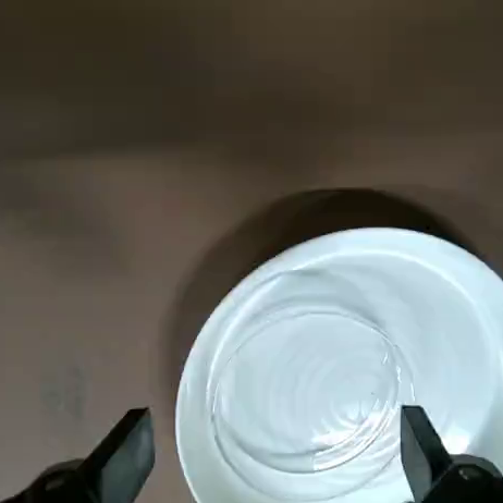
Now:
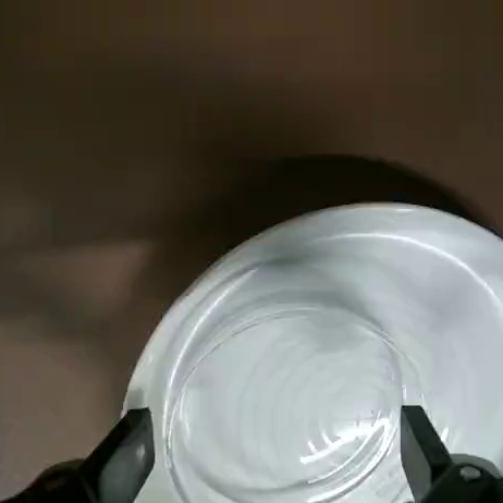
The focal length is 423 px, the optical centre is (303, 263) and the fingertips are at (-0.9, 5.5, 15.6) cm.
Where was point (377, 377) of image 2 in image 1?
[376, 366]
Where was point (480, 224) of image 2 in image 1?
[465, 248]
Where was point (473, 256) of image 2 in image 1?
[455, 271]
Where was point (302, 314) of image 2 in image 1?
[317, 314]
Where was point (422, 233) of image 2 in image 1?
[417, 252]
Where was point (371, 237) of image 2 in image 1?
[375, 254]
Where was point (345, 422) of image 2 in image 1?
[350, 403]
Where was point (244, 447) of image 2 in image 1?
[270, 420]
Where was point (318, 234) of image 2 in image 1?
[330, 251]
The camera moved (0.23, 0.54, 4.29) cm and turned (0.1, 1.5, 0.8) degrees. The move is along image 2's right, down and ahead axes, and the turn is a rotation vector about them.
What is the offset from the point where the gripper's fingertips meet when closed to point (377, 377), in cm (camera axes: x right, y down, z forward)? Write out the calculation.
In image 1: (376, 366)
Lens distortion: small
With the camera's turn undone = (376, 366) rotated by (-0.1, -1.5, -0.8) degrees = (366, 365)
Parallax in y = 365 − 377 = -12 px
Pixels from centre = 365 − 263 = 102 px
Depth = (focal length × move down − pixels from centre × move ahead) ÷ parallax = (423 × 0.54 − 102 × 4.29) ÷ (-12) = (228.42 − 437.58) ÷ (-12) = -209.16 ÷ (-12) = 17.4 cm
Right of the camera = (x − centre x) × depth ÷ focal length = (377 − 303) × 17.4 ÷ 423 = 3.0 cm
Down from the camera = (y − centre y) × depth ÷ focal length = (377 − 263) × 17.4 ÷ 423 = 4.7 cm
Offset = (right, down, depth) − fingertips = (3.0, 4.7, 17.4) − (-0.9, 5.5, 15.6) = (3.9, -0.8, 1.8) cm
Between the fingers? no
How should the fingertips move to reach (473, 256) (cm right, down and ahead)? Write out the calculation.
In image 1: (455, 271)
Lens distortion: small
With the camera's turn undone = (455, 271) rotated by (-0.1, -1.5, -0.8) degrees = (443, 270)
Parallax in x = 443 − 473 = -30 px
Pixels from centre = 443 − 303 = 140 px
Depth = (focal length × move right − pixels from centre × move ahead) ÷ parallax = (423 × 0.23 − 140 × 4.29) ÷ (-30) = (97.29 − 600.6) ÷ (-30) = -503.31 ÷ (-30) = 16.8 cm
Right of the camera = (x − centre x) × depth ÷ focal length = (473 − 303) × 16.8 ÷ 423 = 6.8 cm
Down from the camera = (y − centre y) × depth ÷ focal length = (256 − 263) × 16.8 ÷ 423 = -0.3 cm
Offset = (right, down, depth) − fingertips = (6.8, -0.3, 16.8) − (-0.9, 5.5, 15.6) = (7.7, -5.8, 1.2) cm
Between the fingers? no
